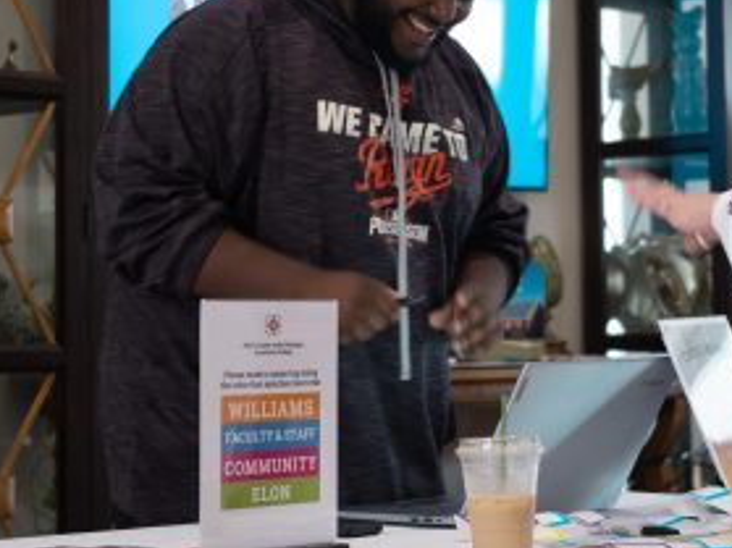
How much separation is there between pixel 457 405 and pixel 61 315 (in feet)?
3.44

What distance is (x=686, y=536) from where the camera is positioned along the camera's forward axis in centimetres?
213

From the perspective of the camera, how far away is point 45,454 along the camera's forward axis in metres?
3.72

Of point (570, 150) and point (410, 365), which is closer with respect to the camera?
point (410, 365)

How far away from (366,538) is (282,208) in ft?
1.47

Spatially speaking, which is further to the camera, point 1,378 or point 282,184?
point 1,378

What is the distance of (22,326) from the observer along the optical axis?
3.72 metres

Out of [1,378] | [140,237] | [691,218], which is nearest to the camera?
[691,218]

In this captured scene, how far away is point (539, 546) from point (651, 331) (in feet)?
10.6

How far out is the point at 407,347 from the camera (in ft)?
7.97

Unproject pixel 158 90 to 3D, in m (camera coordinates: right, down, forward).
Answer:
(-0.23, -0.21, 2.39)

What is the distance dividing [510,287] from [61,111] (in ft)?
4.61

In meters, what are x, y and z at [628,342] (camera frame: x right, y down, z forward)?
(0.65, 0.17, 5.28)

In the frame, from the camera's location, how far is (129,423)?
2.37m

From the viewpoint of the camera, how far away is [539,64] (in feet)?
17.1

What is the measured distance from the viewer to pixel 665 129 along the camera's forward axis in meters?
5.24

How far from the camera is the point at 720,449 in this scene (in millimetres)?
2424

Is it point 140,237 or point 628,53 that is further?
point 628,53

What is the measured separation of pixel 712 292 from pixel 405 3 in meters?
2.81

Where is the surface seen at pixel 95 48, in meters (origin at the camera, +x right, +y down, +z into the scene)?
(-0.48, -0.40, 3.77)

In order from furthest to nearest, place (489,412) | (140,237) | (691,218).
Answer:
(489,412)
(140,237)
(691,218)

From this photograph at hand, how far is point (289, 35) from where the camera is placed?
8.00ft

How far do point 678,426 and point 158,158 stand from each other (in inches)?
105
